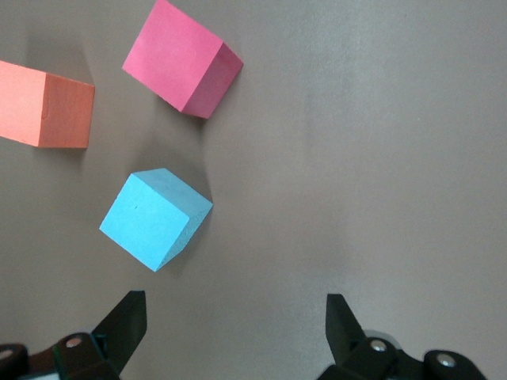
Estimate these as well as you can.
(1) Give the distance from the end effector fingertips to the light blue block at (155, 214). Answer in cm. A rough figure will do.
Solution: About 12 centimeters from the light blue block at (155, 214).
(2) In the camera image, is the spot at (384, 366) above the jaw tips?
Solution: No.
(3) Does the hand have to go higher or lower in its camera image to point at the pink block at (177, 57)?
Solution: It's up.
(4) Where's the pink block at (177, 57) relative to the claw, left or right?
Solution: I'm going with left.
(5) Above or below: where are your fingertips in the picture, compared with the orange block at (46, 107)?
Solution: In the picture, the fingertips are below the orange block at (46, 107).
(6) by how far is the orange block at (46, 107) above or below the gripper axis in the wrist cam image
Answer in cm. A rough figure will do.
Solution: About 13 centimeters up.
